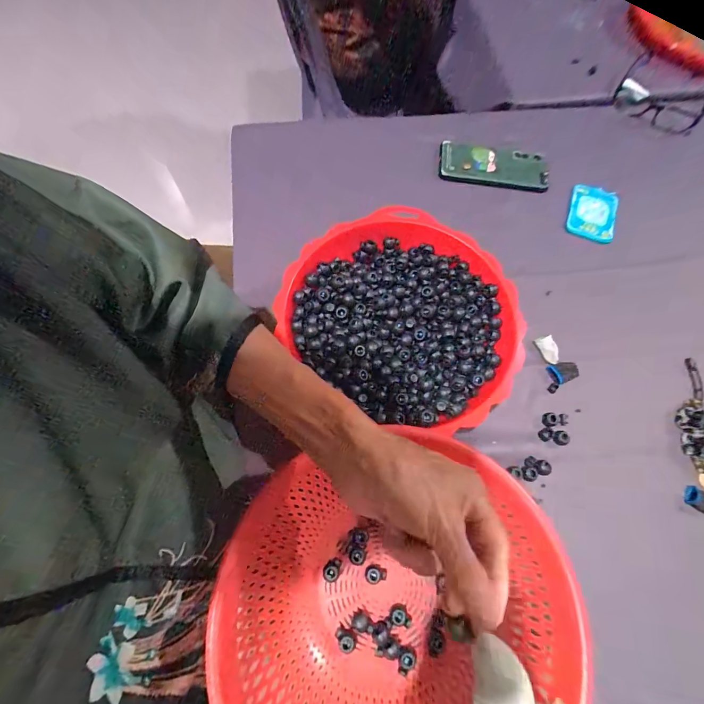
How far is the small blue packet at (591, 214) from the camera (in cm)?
50.3
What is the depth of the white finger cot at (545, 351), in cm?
41.7
